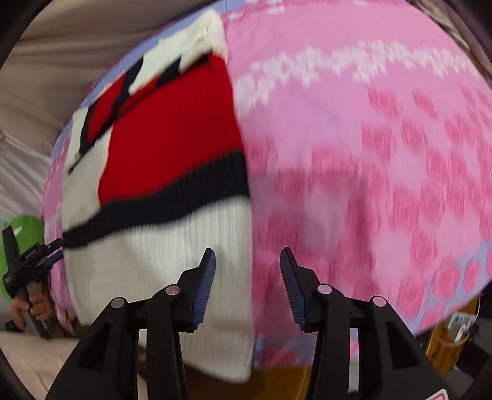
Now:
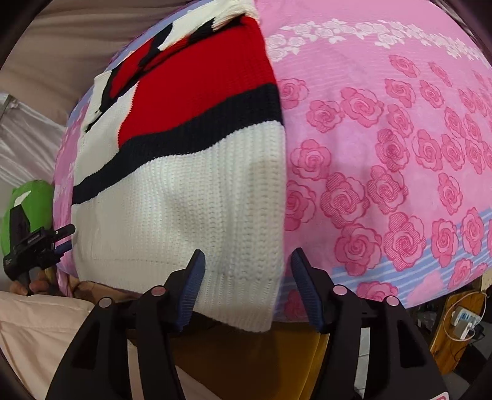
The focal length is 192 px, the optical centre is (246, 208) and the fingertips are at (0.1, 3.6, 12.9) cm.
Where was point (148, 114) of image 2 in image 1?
[125, 170]
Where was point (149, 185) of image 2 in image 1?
[132, 252]
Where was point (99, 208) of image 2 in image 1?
[90, 261]
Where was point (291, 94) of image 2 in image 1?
[259, 157]
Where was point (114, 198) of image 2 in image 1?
[104, 255]
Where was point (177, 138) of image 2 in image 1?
[151, 208]
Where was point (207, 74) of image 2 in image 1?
[174, 132]
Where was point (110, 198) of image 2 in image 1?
[100, 253]
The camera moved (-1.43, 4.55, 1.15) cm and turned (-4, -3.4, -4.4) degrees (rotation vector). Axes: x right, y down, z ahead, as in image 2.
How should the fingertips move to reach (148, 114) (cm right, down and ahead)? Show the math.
Match in image 1: (125, 170)
Lens distortion: too large to triangulate
Depth by eye ≈ 18.6 cm
Right of the camera ≈ -11.6 cm
Down from the camera ≈ -11.3 cm
Offset = (right, down, depth) - fingertips = (-11.6, -11.3, 18.6) - (0.1, 3.6, 12.9) = (-11.7, -14.9, 5.7) cm
Between the fingers? no
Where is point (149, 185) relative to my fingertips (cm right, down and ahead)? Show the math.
Match in image 1: (132, 252)
Lens distortion: too large to triangulate
Depth by eye ≈ 16.1 cm
Right of the camera ≈ -9.0 cm
Down from the camera ≈ -2.2 cm
Offset = (right, down, depth) - fingertips = (-9.0, -2.2, 16.1) - (0.1, 3.6, 12.9) = (-9.1, -5.8, 3.2) cm
Between the fingers? no
